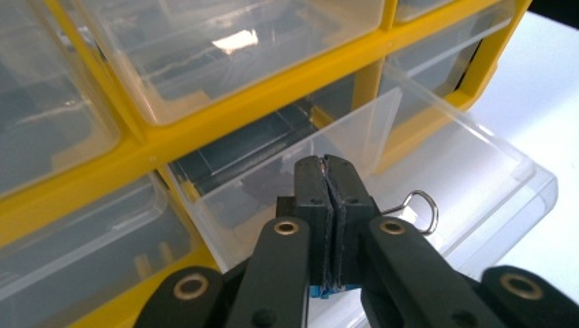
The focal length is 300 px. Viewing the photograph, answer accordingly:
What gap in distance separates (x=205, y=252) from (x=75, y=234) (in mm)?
82

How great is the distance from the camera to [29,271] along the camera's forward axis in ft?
0.339

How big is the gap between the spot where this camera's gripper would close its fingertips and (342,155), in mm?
56

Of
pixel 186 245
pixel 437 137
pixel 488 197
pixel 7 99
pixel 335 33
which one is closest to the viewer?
pixel 7 99

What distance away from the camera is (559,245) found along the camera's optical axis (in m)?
0.197

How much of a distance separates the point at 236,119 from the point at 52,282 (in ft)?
0.364

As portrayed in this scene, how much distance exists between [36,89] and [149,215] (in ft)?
0.179

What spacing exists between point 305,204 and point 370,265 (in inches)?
0.89

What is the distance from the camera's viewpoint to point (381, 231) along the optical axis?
71 millimetres

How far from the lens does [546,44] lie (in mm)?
333

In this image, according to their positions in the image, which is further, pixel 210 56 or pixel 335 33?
pixel 335 33

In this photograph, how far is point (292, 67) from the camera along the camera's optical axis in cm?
12.8

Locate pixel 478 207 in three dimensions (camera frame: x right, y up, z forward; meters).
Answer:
(0.139, -0.032, 0.217)

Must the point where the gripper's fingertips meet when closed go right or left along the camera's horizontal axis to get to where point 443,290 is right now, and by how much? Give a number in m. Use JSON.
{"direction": "right", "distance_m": 0.018}

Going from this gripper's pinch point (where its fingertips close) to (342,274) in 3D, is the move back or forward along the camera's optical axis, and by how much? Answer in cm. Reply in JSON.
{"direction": "back", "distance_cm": 2.9}

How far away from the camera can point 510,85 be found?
0.295 metres

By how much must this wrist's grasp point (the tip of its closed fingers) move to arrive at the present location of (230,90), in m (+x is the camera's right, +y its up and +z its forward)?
(-0.033, 0.036, 0.003)

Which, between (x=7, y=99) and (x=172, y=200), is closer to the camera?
(x=7, y=99)

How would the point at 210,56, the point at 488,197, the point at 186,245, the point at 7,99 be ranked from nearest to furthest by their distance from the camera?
the point at 7,99 < the point at 210,56 < the point at 186,245 < the point at 488,197

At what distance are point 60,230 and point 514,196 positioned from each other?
275 mm

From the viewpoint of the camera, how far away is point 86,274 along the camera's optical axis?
140 mm

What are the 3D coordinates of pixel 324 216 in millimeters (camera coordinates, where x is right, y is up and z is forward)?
(9, -14, 81)

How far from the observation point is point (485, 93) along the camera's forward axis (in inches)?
11.39

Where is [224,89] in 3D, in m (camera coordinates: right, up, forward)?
(-0.025, 0.029, 0.114)

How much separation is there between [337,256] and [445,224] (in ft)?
0.522

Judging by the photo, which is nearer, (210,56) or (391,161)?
(210,56)

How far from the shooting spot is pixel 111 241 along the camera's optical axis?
4.39 inches
